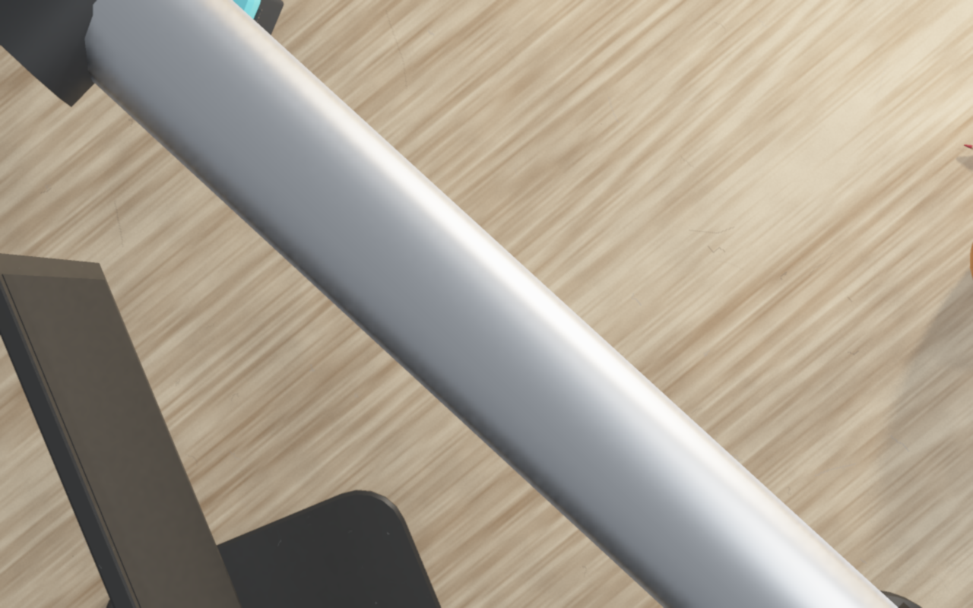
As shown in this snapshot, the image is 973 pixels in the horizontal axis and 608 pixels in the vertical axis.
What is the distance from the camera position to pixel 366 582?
62.51 inches

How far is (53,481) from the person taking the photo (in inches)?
62.90

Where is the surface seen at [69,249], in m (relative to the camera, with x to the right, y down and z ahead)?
(-0.220, -0.029, 1.597)

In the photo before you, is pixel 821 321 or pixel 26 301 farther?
pixel 821 321

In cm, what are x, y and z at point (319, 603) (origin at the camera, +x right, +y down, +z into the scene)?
(-8.7, 15.7, 158.8)

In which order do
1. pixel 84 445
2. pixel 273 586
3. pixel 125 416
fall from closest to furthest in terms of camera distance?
pixel 84 445 → pixel 125 416 → pixel 273 586

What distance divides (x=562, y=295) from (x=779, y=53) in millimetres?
171

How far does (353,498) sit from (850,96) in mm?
336

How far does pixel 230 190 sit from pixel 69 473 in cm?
13.9

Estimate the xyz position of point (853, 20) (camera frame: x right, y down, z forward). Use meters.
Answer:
(0.193, -0.150, 1.597)

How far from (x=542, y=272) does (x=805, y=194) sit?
0.475ft

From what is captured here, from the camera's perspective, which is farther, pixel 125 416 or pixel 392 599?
pixel 392 599

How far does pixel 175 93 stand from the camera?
1059mm

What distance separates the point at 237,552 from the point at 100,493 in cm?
43.6

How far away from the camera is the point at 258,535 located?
62.51 inches

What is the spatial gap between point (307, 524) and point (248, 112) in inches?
22.20

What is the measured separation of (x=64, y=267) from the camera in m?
1.325

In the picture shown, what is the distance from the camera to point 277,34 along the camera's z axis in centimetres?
159.7

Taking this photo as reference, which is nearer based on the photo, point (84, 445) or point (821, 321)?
point (84, 445)

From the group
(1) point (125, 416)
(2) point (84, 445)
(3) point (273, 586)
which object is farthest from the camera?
(3) point (273, 586)

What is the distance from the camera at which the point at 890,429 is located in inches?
62.90

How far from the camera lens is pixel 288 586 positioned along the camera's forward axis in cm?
158.8

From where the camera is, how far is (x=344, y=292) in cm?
105.9
